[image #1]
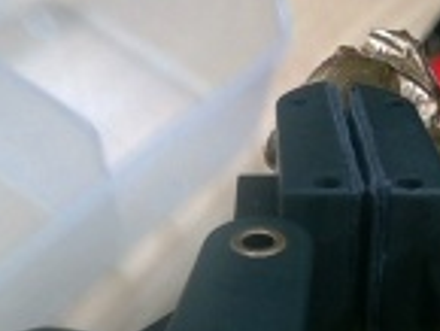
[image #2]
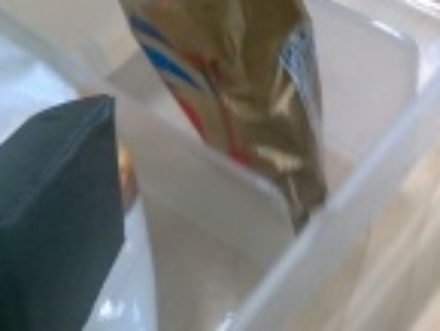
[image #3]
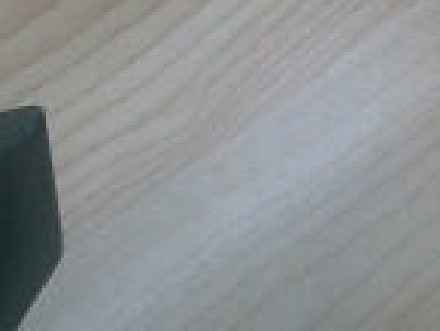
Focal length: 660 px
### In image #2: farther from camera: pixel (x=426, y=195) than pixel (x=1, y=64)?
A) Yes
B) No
A) Yes

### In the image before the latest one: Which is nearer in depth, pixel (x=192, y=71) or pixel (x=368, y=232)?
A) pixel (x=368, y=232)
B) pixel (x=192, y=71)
B) pixel (x=192, y=71)

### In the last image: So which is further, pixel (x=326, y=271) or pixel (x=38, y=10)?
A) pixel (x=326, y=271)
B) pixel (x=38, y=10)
B) pixel (x=38, y=10)

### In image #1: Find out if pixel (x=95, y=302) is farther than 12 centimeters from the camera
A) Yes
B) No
A) Yes

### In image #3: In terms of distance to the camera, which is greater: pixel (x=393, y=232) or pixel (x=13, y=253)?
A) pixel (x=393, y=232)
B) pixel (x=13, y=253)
A) pixel (x=393, y=232)

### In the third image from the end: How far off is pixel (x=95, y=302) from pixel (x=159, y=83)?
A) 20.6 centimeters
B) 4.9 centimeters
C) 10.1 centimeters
C) 10.1 centimeters

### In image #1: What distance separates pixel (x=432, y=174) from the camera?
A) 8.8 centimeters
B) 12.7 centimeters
A) 8.8 centimeters

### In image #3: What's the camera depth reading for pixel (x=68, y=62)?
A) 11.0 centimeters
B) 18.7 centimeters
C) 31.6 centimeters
B) 18.7 centimeters

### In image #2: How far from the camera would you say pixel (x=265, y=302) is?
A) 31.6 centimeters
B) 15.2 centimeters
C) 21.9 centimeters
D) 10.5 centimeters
B) 15.2 centimeters

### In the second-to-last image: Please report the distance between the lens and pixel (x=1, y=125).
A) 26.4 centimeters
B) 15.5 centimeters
B) 15.5 centimeters

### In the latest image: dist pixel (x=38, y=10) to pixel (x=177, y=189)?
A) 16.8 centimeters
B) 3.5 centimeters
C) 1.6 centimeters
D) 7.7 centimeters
D) 7.7 centimeters

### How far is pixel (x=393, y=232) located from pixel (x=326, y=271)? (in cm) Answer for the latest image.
1.8 centimeters

